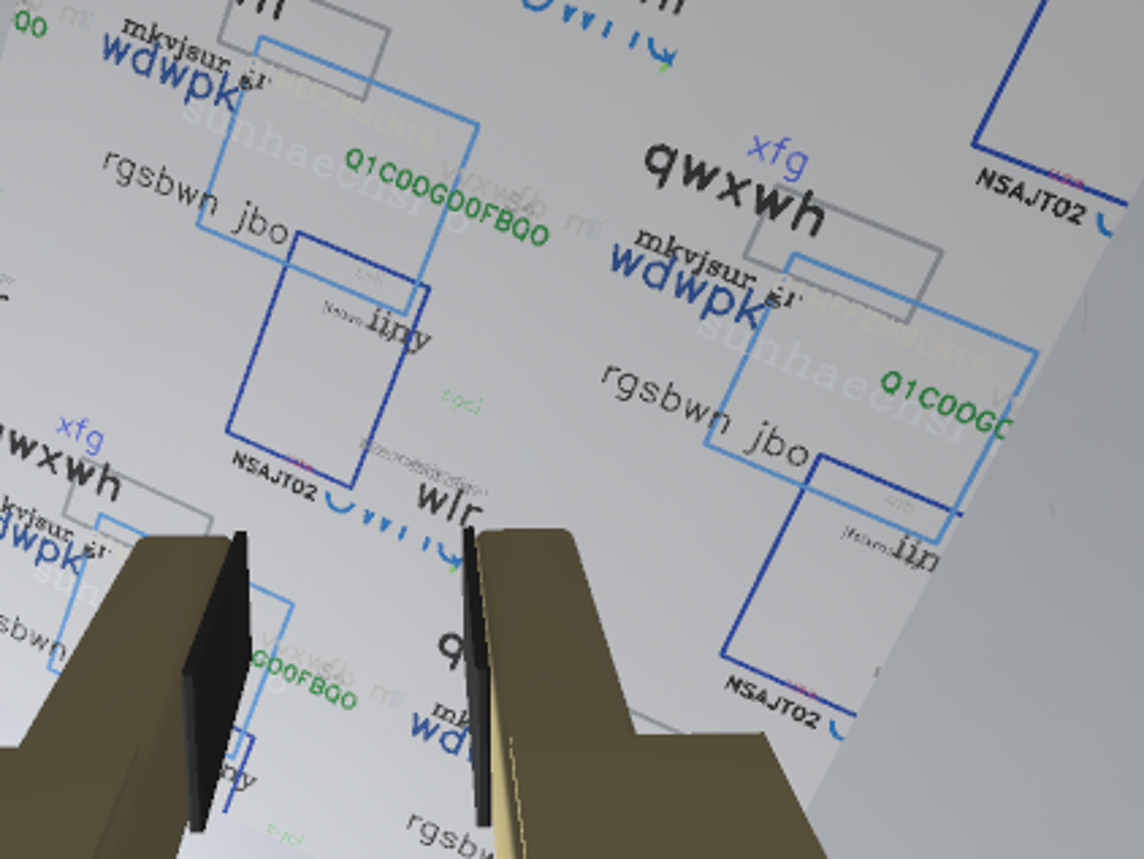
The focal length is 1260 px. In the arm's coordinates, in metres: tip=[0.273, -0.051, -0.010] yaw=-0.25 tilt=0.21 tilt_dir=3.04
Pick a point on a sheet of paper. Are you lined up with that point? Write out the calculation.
Sheet of paper: at (589, 96)
Where the gripper would land: (464, 405)
Gap right in the picture ≈ 0.024 m
Gap up in the picture ≈ 0.062 m
Picture right, in the arm's axes = (cos(yaw), sin(yaw)) = (cos(-0.25), sin(-0.25)) = (0.969, -0.247)
Picture up, in the arm's axes = (-sin(yaw), cos(yaw)) = (0.247, 0.969)
Move = gap right × picture right + gap up × picture up = 0.024 × (0.969, -0.247) + 0.062 × (0.247, 0.969) = (0.039, 0.054) m
New position = tip + move = (0.273, -0.051) + (0.039, 0.054) = (0.312, 0.003) m
Length of the move = √(0.039² + 0.054²) = 0.067 m
Lined up (within 0.02 m)? 0.067 ≥ 0.02, so no
